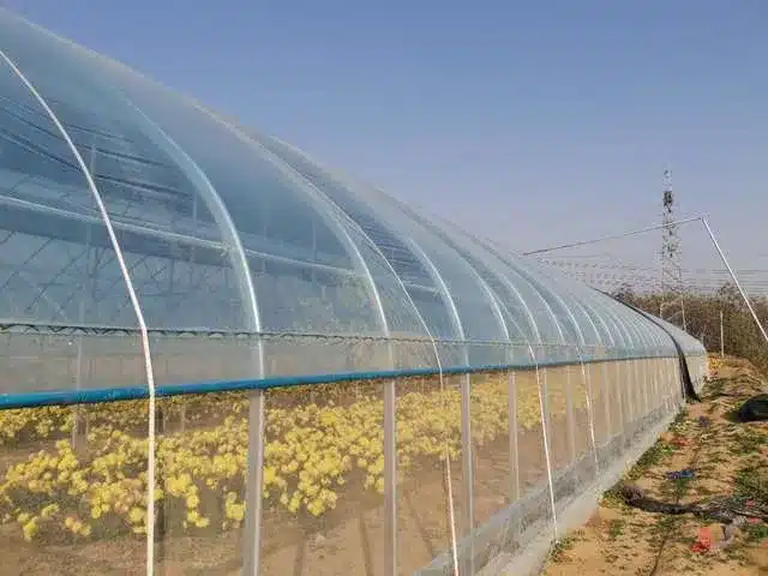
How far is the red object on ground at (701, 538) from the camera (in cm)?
834.8
